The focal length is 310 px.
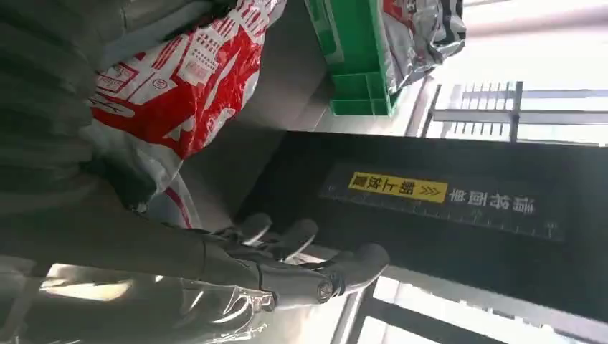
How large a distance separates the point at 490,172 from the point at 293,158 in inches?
7.24

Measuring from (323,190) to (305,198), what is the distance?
0.75 inches

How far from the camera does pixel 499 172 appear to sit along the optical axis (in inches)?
10.01

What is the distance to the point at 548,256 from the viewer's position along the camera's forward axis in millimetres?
209

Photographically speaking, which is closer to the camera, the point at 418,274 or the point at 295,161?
the point at 418,274

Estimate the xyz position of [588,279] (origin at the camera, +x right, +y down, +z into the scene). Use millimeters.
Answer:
(181, 67, 196)

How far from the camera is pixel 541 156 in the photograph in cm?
25.1

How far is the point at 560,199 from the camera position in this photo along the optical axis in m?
0.228

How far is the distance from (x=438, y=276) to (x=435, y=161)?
0.104 meters

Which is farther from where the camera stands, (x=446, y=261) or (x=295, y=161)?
(x=295, y=161)

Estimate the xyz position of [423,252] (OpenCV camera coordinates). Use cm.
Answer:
(9.1, 5.9, 23.5)

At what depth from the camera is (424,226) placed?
246mm

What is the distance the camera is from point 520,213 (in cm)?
23.0

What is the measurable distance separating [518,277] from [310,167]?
194 mm

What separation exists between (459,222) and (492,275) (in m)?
0.043

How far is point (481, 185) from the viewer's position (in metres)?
0.252

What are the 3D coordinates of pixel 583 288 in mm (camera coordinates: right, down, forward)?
(176, 72, 194)

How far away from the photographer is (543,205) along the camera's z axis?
229mm

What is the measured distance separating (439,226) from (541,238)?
2.62 inches

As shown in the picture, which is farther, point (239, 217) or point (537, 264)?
point (239, 217)

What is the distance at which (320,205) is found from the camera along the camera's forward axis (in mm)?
288
